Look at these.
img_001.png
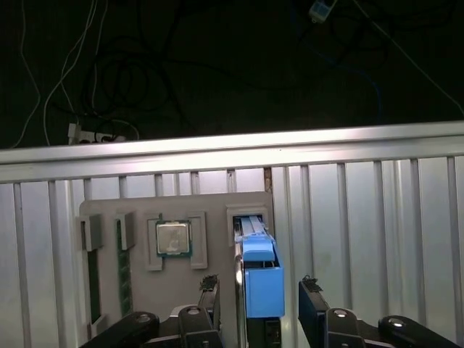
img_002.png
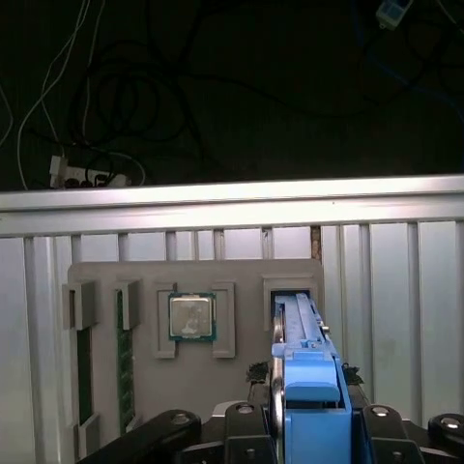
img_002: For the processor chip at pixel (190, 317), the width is 3.7 centimetres.
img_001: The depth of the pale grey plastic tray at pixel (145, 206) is 30.2 centimetres.
